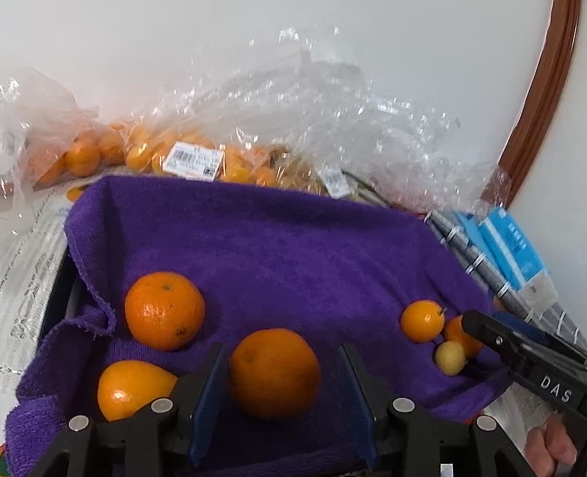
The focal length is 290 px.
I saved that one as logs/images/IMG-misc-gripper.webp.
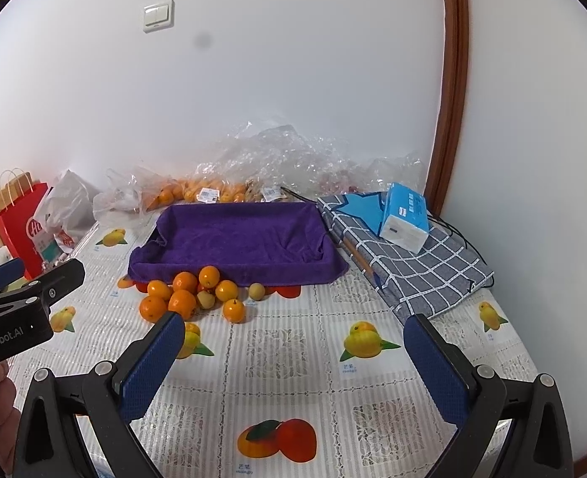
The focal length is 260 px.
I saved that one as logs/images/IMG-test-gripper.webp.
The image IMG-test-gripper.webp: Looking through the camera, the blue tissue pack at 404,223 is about 43.9 centimetres away.
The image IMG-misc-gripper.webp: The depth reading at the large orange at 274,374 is 10.7 centimetres.
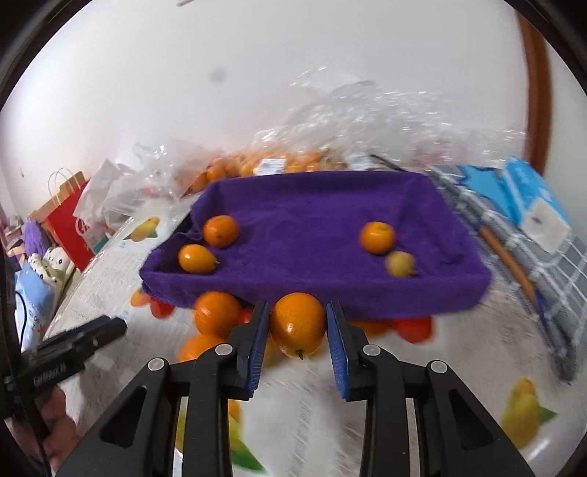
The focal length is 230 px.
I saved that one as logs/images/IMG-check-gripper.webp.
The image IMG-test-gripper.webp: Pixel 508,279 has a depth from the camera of 45.9 centimetres.
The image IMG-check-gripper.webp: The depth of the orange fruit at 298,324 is 10.3 centimetres.
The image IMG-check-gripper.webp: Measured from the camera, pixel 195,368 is 6.5 centimetres away.
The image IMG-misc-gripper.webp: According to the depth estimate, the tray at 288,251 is 23.9 centimetres from the camera.
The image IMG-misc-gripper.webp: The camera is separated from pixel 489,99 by 44.5 centimetres.
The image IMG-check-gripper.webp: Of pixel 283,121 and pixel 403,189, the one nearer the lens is pixel 403,189.
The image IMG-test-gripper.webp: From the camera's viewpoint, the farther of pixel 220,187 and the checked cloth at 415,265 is pixel 220,187.
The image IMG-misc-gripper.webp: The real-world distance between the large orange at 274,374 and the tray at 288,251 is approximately 13.9 centimetres.
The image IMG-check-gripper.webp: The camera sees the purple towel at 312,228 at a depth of 26.9 centimetres.
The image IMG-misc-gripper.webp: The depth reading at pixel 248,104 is 32.7 centimetres.
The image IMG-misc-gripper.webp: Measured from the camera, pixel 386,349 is 18.2 centimetres away.
